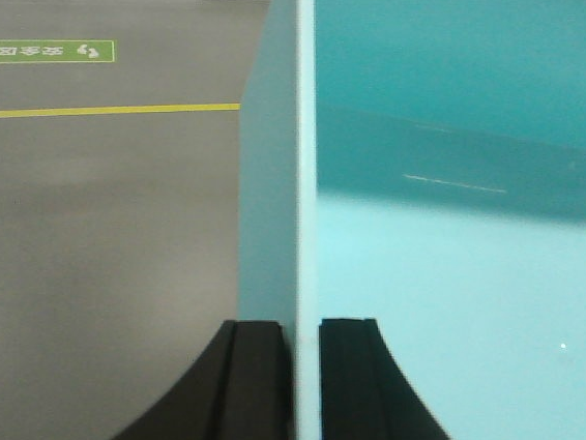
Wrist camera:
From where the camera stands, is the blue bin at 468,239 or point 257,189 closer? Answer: point 257,189
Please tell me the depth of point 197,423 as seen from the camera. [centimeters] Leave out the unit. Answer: 7.9
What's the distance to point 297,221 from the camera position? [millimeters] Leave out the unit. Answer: 129
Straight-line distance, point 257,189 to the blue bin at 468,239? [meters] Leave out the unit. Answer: 0.104
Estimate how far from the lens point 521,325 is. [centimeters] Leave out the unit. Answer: 23.4
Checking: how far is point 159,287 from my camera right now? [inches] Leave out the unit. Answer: 61.0
